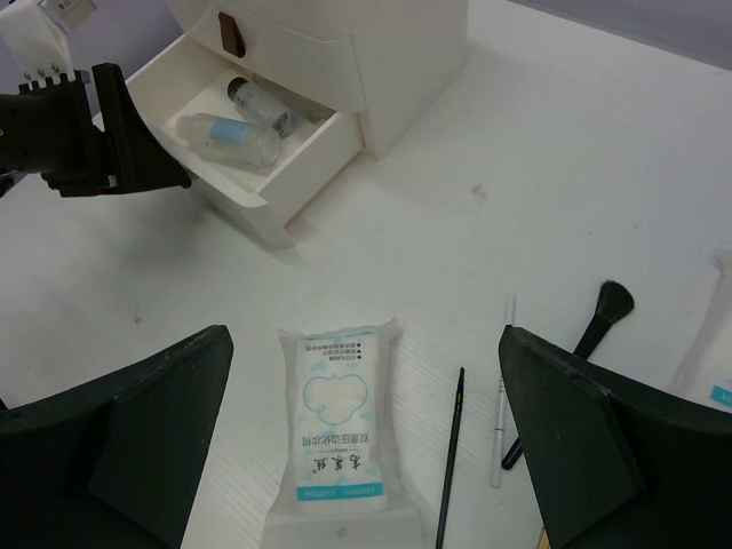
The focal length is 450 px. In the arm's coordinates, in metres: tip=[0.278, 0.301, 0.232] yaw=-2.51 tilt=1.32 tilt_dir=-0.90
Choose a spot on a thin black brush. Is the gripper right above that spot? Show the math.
Thin black brush: at (451, 452)
Spot straight below the gripper: (412, 428)
Error right in the image ≈ 0.028 m
Error up in the image ≈ -0.017 m
Image right, in the arm's axes = (cos(yaw), sin(yaw)) = (cos(-2.51), sin(-2.51)) = (-0.807, -0.590)
Image up, in the arm's axes = (-sin(yaw), cos(yaw)) = (0.590, -0.807)
Move = error right · image right + error up · image up = 0.028 · (-0.807, -0.590) + (-0.017) · (0.590, -0.807) = (-0.033, -0.003) m
Goal = tip + move = (0.278, 0.301) + (-0.033, -0.003) = (0.245, 0.298) m
Length of the move = √((-0.033)² + (-0.003)²) = 0.033 m
Lined up (within 0.02 m)? 0.033 ≥ 0.02, so no
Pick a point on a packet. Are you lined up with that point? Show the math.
Packet: at (332, 440)
Spot straight below the gripper: (412, 428)
Error right in the image ≈ -0.055 m
Error up in the image ≈ -0.012 m
Image right, in the arm's axes = (cos(yaw), sin(yaw)) = (cos(-2.51), sin(-2.51)) = (-0.807, -0.590)
Image up, in the arm's axes = (-sin(yaw), cos(yaw)) = (0.590, -0.807)
Move = error right · image right + error up · image up = -0.055 · (-0.807, -0.590) + (-0.012) · (0.590, -0.807) = (0.037, 0.042) m
Goal = tip + move = (0.278, 0.301) + (0.037, 0.042) = (0.315, 0.343) m
Length of the move = √(0.037² + 0.042²) = 0.056 m
Lined up (within 0.02 m)? 0.056 ≥ 0.02, so no
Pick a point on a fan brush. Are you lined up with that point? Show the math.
Fan brush: at (595, 326)
Spot straight below the gripper: (412, 428)
Error right in the image ≈ 0.150 m
Error up in the image ≈ 0.073 m
Image right, in the arm's axes = (cos(yaw), sin(yaw)) = (cos(-2.51), sin(-2.51)) = (-0.807, -0.590)
Image up, in the arm's axes = (-sin(yaw), cos(yaw)) = (0.590, -0.807)
Move = error right · image right + error up · image up = 0.150 · (-0.807, -0.590) + 0.073 · (0.590, -0.807) = (-0.078, -0.147) m
Goal = tip + move = (0.278, 0.301) + (-0.078, -0.147) = (0.200, 0.154) m
Length of the move = √((-0.078)² + (-0.147)²) = 0.166 m
Lined up (within 0.02 m)? 0.166 ≥ 0.02, so no
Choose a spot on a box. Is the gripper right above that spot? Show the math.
Box: at (378, 57)
Spot straight below the gripper: (412, 428)
Error right in the image ≈ -0.006 m
Error up in the image ≈ 0.283 m
Image right, in the arm's axes = (cos(yaw), sin(yaw)) = (cos(-2.51), sin(-2.51)) = (-0.807, -0.590)
Image up, in the arm's axes = (-sin(yaw), cos(yaw)) = (0.590, -0.807)
Move = error right · image right + error up · image up = -0.006 · (-0.807, -0.590) + 0.283 · (0.590, -0.807) = (0.172, -0.225) m
Goal = tip + move = (0.278, 0.301) + (0.172, -0.225) = (0.450, 0.076) m
Length of the move = √(0.172² + (-0.225)²) = 0.283 m
Lined up (within 0.02 m)? 0.283 ≥ 0.02, so no
